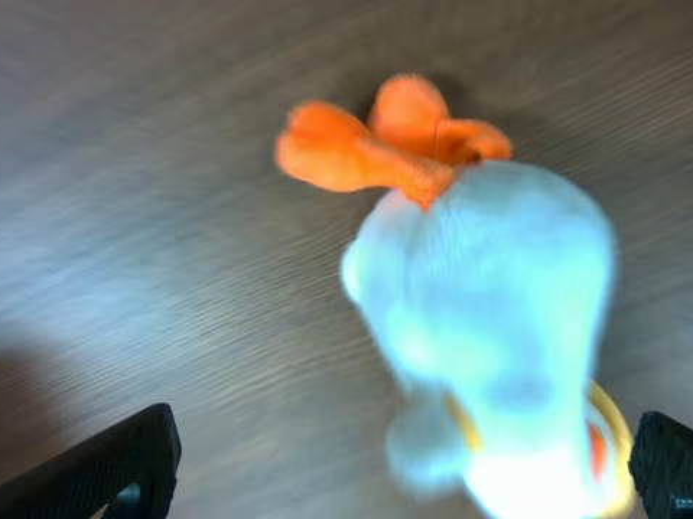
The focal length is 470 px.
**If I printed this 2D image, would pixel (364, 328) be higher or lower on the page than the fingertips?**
Higher

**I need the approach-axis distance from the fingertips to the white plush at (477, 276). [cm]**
Approximately 3.7 cm

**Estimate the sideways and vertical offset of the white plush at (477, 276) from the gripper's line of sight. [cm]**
Right: 1.7 cm, then up: 1.6 cm

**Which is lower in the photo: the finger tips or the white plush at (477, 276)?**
The finger tips

